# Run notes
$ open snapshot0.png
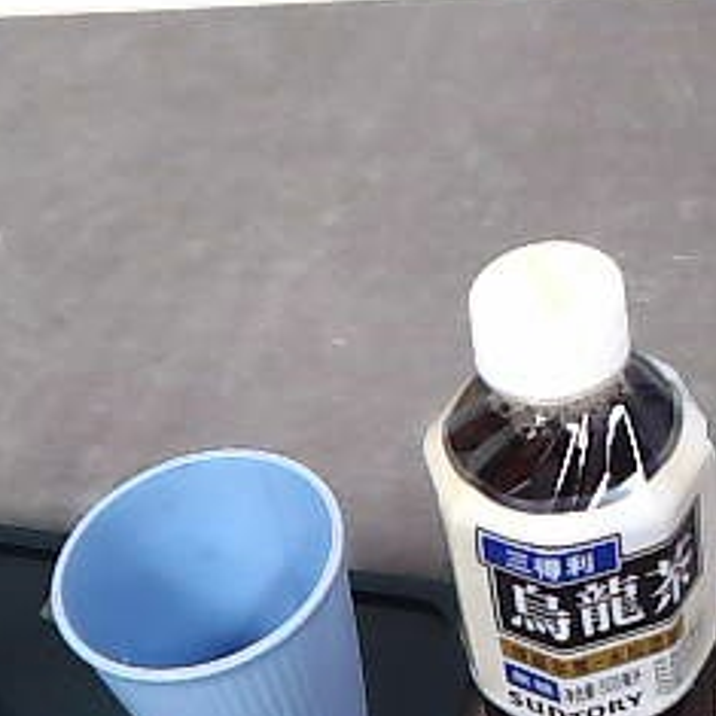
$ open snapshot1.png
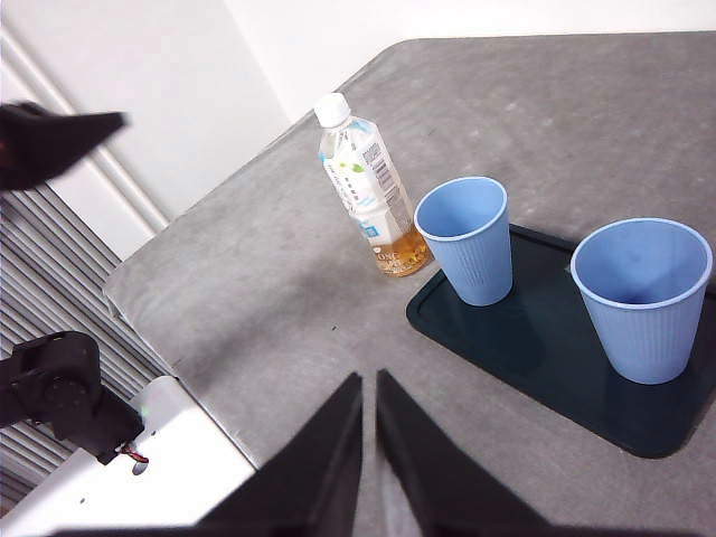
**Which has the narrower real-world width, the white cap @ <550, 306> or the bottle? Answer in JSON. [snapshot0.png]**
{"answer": "white cap"}

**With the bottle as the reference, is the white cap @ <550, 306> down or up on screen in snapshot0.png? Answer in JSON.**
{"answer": "up"}

